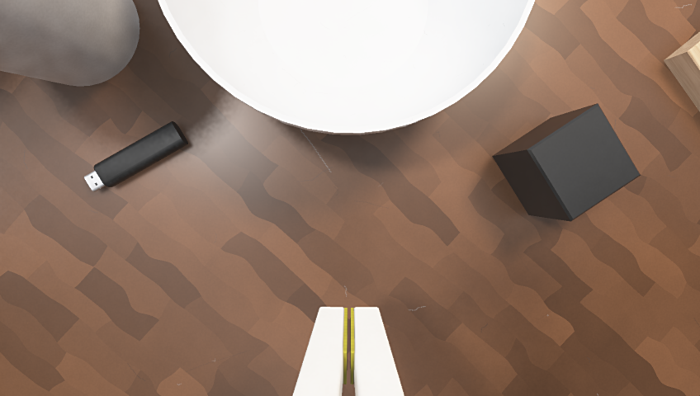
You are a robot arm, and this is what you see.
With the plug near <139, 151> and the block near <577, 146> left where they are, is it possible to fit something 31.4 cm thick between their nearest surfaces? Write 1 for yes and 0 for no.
0
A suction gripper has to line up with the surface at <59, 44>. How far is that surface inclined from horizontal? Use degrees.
84 deg
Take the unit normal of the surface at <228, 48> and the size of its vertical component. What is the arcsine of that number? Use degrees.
34 deg
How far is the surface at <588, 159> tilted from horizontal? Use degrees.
0 deg
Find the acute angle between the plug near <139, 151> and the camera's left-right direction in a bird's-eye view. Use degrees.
30 deg
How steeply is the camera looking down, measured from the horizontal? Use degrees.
87 deg
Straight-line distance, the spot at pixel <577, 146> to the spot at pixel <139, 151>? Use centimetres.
18.7 cm
